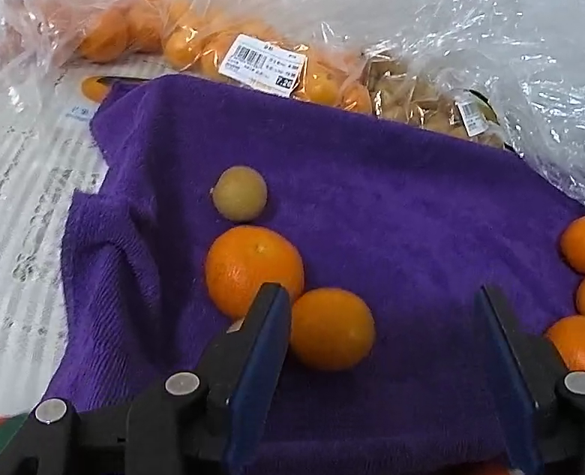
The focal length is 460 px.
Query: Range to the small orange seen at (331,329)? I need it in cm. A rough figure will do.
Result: Depth: 17 centimeters.
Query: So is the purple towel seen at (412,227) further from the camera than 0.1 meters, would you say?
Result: yep
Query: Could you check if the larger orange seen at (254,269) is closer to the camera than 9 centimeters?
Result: nope
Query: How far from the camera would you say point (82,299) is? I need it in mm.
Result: 147 millimeters or so.
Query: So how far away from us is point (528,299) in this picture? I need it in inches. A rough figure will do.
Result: Around 10 inches.
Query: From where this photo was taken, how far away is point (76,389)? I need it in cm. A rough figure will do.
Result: 12 centimeters from the camera.
